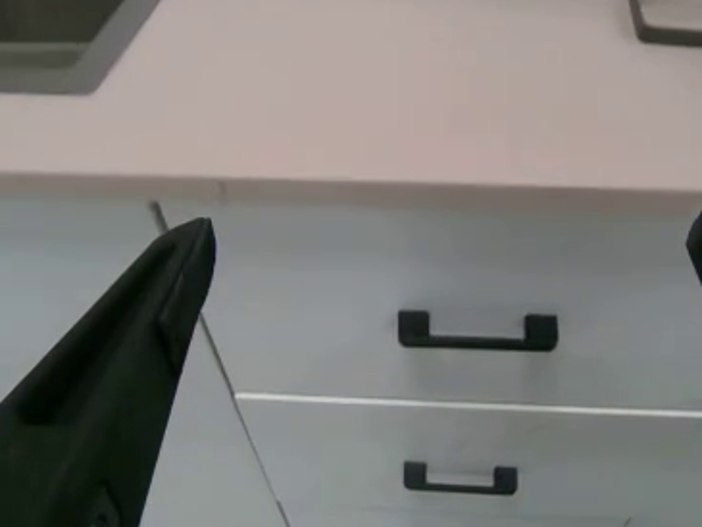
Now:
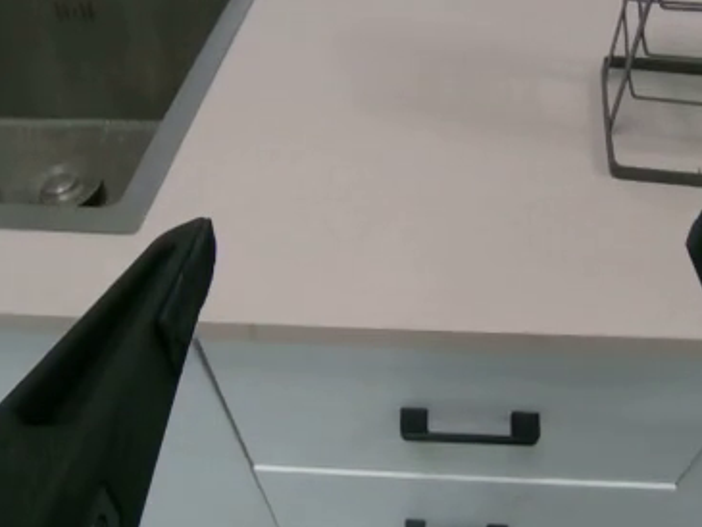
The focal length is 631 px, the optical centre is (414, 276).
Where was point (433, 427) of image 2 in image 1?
[436, 332]
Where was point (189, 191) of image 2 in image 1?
[156, 59]
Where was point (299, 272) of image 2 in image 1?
[279, 127]
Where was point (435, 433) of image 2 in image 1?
[438, 337]
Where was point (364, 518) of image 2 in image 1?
[359, 461]
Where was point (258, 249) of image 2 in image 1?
[233, 106]
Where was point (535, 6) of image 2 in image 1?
out of view
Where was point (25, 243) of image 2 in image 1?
out of view
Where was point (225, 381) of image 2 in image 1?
hidden
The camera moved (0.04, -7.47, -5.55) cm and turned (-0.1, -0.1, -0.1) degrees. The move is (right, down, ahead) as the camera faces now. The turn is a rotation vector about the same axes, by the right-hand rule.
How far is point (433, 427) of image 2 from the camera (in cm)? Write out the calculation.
Same point in image 1: (436, 332)
Lens distortion: small
Without the rotation = (436, 332) rotated by (0.1, 0.1, 0.1) degrees = (437, 331)
Shift in y = 331 − 427 = -96 px
Pixels from centre = 331 − 276 = 55 px
Depth = (focal length × move down − pixels from centre × move ahead) ÷ shift = (631 × (-7.47) − 55 × (-5.55)) ÷ (-96) = (-4713.57 − (-305.25)) ÷ (-96) = -4408.32 ÷ (-96) = 45.9 cm
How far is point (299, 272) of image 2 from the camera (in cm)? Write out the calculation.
Same point in image 1: (279, 127)
Lens distortion: small
Without the rotation = (279, 127) rotated by (0.1, 0.1, 0.1) degrees = (280, 126)
Shift in y = 126 − 272 = -146 px
Pixels from centre = 126 − 276 = -150 px
Depth = (focal length × move down − pixels from centre × move ahead) ÷ shift = (631 × (-7.47) − (-150) × (-5.55)) ÷ (-146) = (-4713.57 − 832.5) ÷ (-146) = -5546.07 ÷ (-146) = 38.0 cm
